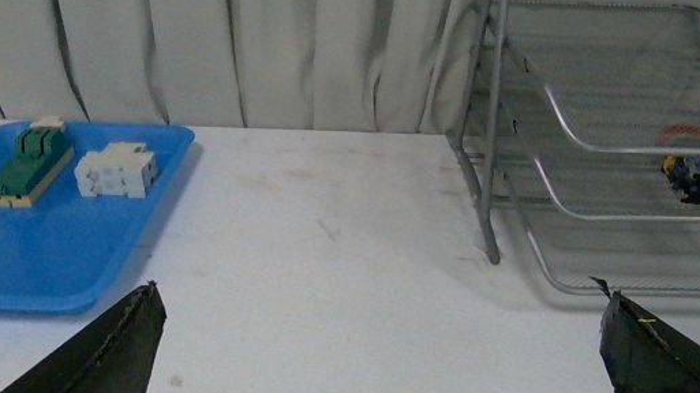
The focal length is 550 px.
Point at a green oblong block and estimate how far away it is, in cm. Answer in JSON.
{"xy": [29, 169], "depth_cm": 58.6}
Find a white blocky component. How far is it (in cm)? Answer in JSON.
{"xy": [116, 172], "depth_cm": 57.6}
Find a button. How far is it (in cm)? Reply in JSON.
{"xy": [699, 178], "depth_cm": 56.8}
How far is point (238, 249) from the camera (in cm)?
53.2
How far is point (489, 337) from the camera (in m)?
0.438
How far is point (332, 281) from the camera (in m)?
0.494
